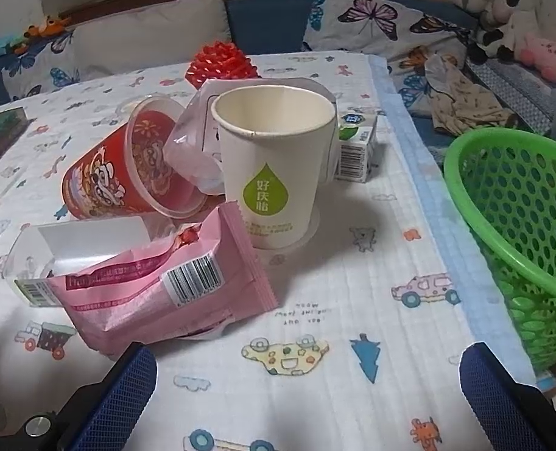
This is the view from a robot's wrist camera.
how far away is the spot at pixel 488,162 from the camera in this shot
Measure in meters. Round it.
0.39 metres
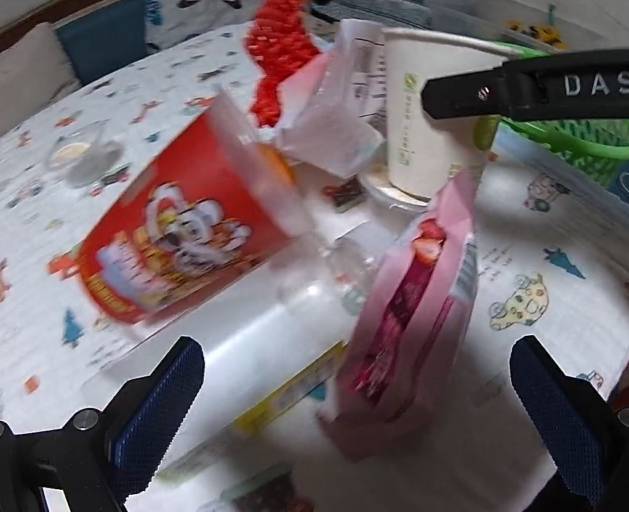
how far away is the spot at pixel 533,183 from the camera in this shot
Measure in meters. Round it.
0.25 metres
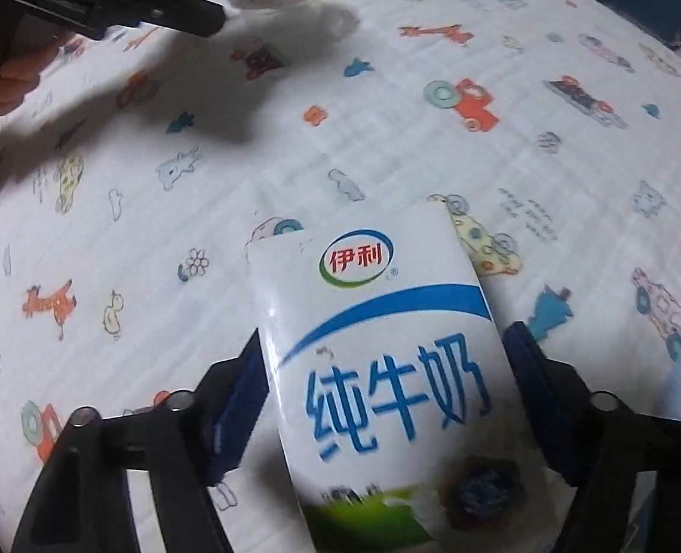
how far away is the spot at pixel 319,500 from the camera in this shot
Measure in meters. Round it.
0.08 metres
